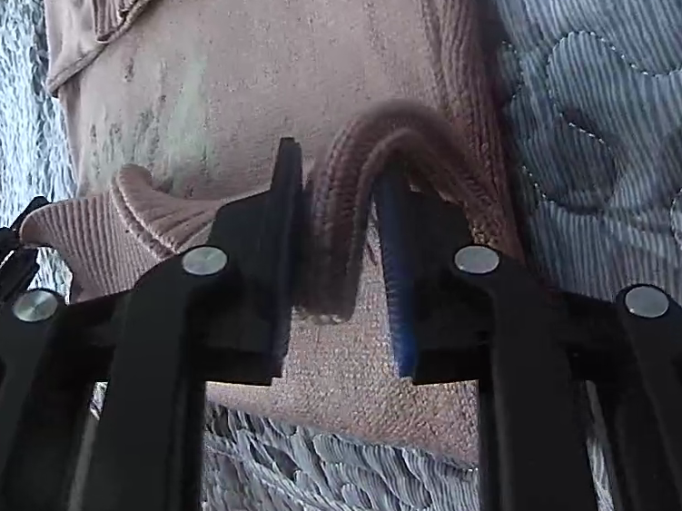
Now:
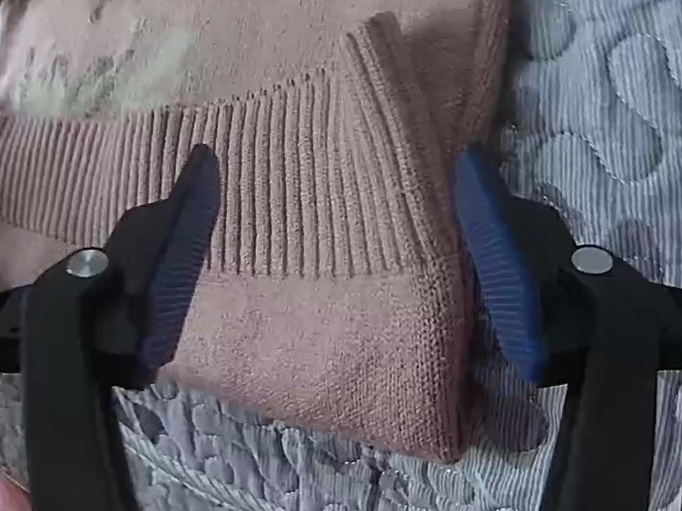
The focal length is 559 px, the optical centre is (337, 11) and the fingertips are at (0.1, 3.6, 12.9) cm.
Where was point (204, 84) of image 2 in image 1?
[223, 106]
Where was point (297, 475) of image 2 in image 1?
[426, 490]
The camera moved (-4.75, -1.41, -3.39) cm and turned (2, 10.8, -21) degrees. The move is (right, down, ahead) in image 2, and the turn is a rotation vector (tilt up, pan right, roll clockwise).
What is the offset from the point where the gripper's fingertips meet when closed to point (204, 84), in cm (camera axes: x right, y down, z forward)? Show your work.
Match in image 1: (223, 106)
Lens distortion: small
Without the rotation = (223, 106) rotated by (-2, -10.8, 21) degrees = (76, 62)
Parallax in x = 76 − 204 = -128 px
Pixels from centre = 76 − 337 = -261 px
Depth = (focal length × move right − pixels from centre × move ahead) ÷ parallax = (559 × (-4.75) − (-261) × (-3.39)) ÷ (-128) = (-2655.25 − 884.79) ÷ (-128) = -3540.04 ÷ (-128) = 27.7 cm
Right of the camera ≈ -6.8 cm
Down from the camera ≈ 3.8 cm
From the fingertips = (right, down, depth) − fingertips = (-6.8, 3.8, 27.7) − (0.1, 3.6, 12.9) = (-6.9, 0.2, 14.8) cm
Would closing now pinch that exact spot? no
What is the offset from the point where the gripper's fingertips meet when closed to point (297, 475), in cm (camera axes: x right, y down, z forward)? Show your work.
Match in image 1: (426, 490)
Lens distortion: too large to triangulate
Estimated depth ≈ 18.4 cm
Right of the camera ≈ -1.8 cm
Down from the camera ≈ 20.7 cm
From the fingertips = (right, down, depth) − fingertips = (-1.8, 20.7, 18.4) − (0.1, 3.6, 12.9) = (-1.9, 17.1, 5.5) cm
Would closing now pinch that exact spot? no
